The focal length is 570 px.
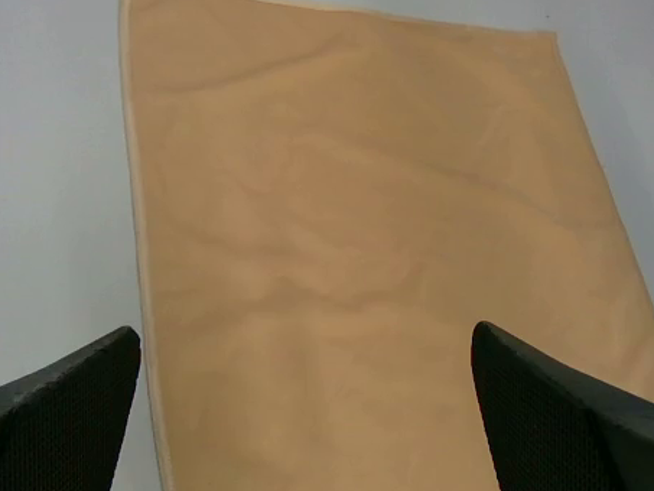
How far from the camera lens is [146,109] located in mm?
432

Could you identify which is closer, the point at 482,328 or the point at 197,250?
the point at 482,328

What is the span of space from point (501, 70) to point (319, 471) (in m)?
0.455

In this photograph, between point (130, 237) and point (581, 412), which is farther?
point (130, 237)

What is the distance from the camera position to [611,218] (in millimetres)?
604

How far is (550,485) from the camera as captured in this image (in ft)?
0.328

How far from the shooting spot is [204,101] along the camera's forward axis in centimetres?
45.5

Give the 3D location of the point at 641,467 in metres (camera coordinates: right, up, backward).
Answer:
(0.040, -0.028, -0.073)

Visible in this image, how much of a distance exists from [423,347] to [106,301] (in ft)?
0.803

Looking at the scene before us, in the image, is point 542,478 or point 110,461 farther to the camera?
point 110,461

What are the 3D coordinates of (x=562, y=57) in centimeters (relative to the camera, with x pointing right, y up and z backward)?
(27.3, 21.9, -66.8)

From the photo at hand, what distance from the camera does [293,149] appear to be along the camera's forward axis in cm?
47.5

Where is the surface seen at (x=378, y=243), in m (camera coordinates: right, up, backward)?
(0.043, 0.002, -0.476)

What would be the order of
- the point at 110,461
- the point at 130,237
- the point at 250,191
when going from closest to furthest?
the point at 110,461 → the point at 130,237 → the point at 250,191

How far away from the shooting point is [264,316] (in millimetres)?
412

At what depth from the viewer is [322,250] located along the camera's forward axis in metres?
0.451

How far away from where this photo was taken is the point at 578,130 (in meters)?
0.632

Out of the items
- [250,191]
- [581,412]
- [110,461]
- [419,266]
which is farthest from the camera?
[419,266]

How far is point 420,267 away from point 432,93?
0.187 metres

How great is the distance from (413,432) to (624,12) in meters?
0.644

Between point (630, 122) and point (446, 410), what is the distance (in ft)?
1.464

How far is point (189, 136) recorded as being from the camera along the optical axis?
1.441 feet

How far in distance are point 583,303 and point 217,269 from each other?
35.4 cm
